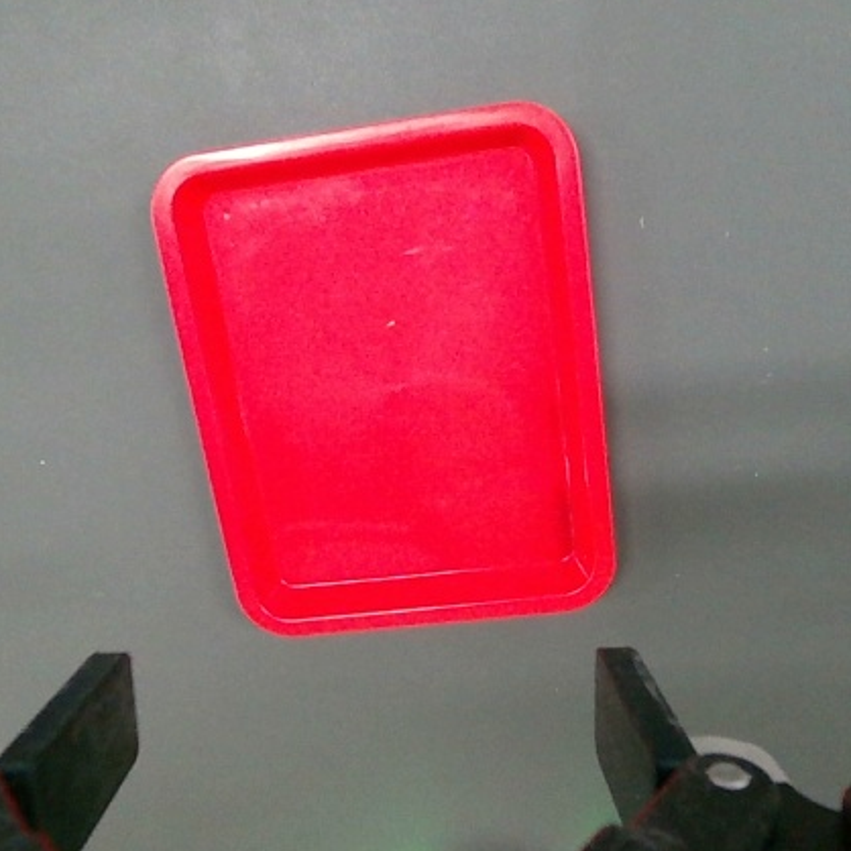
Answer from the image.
Straight-line range from the fingertips to the shallow red plastic tray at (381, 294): 382 mm.
